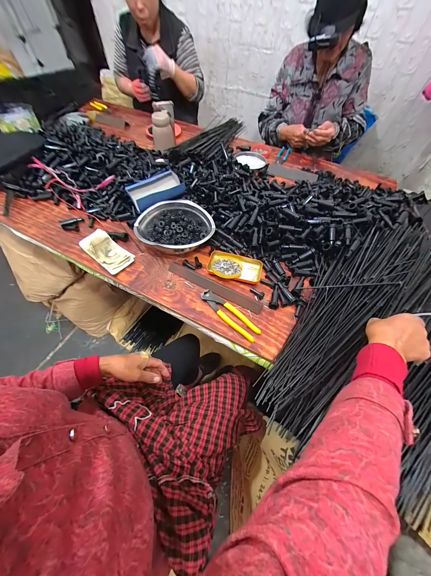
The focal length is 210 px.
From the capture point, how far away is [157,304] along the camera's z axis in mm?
544

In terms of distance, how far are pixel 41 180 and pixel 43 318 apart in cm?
97.5

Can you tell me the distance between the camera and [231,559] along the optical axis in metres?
0.153

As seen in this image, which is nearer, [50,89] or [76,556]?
[76,556]

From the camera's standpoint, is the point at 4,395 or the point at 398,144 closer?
the point at 4,395

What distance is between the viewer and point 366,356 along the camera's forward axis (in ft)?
1.020

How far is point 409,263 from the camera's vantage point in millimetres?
498

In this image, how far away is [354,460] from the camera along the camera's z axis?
0.206 metres

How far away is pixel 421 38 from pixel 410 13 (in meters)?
0.137

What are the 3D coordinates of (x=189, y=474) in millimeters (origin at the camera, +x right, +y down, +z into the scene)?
(-56, 391, 437)

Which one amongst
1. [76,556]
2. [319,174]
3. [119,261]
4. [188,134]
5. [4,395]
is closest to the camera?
[76,556]

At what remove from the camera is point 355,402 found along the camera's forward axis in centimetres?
26.0

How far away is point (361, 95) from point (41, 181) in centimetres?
148.9

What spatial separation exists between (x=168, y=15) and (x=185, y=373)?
5.385ft

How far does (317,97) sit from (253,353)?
1.300 meters

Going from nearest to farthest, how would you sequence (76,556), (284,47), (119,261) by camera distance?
(76,556), (119,261), (284,47)

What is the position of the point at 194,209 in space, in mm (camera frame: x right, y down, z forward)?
(-64, -240, 639)

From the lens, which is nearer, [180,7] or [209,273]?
[209,273]

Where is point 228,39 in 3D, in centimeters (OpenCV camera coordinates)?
(9.8, -182.3, 153.1)

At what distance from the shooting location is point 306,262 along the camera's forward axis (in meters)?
0.587

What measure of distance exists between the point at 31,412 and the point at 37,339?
1478mm

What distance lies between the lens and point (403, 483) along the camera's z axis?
1.178ft

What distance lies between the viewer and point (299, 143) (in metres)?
1.022
